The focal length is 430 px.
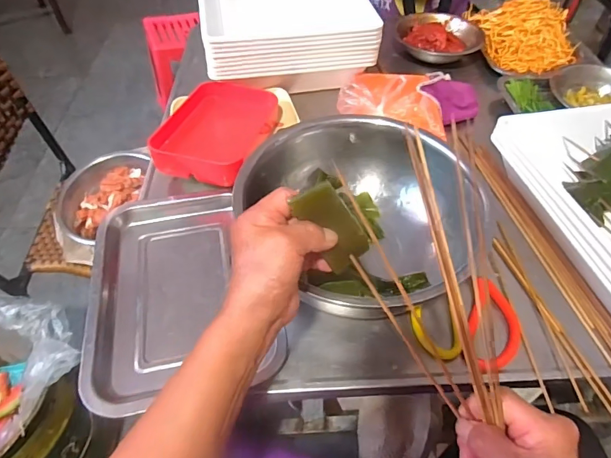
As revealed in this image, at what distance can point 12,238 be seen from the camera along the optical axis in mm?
1264

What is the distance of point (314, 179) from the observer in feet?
1.78

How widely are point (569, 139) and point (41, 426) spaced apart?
842mm

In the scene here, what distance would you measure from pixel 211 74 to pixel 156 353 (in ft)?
1.35

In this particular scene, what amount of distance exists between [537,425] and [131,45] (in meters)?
1.98

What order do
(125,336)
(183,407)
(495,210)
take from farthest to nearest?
(495,210) → (125,336) → (183,407)

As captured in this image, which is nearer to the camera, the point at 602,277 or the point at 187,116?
the point at 602,277

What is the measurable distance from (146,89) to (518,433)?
1783mm

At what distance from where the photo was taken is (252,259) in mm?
299

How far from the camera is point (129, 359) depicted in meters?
0.41

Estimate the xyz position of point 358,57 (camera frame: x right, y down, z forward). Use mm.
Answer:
(82, -266, 657)

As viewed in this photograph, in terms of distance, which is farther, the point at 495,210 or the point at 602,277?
the point at 495,210

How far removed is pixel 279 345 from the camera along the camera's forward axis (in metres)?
0.41

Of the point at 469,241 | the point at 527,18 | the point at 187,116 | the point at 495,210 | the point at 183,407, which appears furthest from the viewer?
the point at 527,18

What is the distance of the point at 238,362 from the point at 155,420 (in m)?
0.06

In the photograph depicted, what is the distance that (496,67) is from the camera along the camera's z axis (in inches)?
29.36

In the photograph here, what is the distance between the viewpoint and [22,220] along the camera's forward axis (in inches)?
51.41

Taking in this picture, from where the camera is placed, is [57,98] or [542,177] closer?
[542,177]

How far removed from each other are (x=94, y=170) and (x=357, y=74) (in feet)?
1.62

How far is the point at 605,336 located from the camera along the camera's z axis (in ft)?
1.40

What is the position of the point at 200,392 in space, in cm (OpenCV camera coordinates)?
(-6.7, 10.4, 27.5)

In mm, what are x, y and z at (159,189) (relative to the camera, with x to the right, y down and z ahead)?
(-195, -53, 583)

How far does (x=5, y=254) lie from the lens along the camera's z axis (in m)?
1.22
